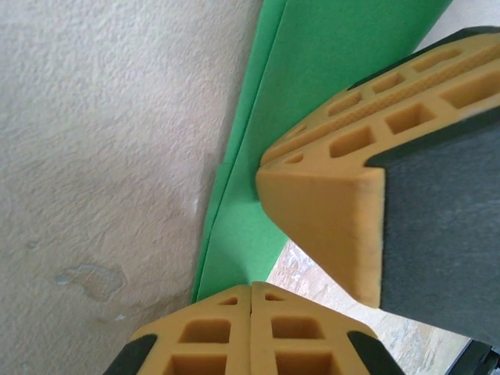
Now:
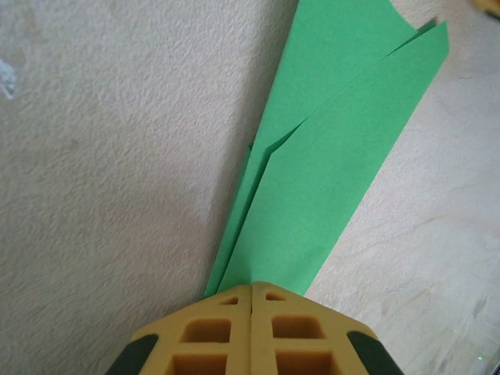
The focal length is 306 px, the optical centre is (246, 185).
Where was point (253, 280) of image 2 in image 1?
moved
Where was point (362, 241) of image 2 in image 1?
hidden
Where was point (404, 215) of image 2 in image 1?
hidden
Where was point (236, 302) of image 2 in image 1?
on the gripper
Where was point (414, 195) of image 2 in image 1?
hidden
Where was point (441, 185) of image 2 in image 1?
hidden
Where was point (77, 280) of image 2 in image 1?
[77, 137]
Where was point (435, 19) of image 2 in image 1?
out of view
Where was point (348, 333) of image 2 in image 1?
on the gripper
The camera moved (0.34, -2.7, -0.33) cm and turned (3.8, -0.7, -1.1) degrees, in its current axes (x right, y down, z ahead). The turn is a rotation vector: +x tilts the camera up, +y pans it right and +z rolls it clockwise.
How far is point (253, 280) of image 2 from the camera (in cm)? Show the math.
Same point in image 1: it moved, so can't triangulate
Estimated depth ≈ 9.3 cm
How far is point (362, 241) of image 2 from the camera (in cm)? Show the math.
Same point in image 1: hidden, so can't triangulate
Estimated depth ≈ 12.4 cm
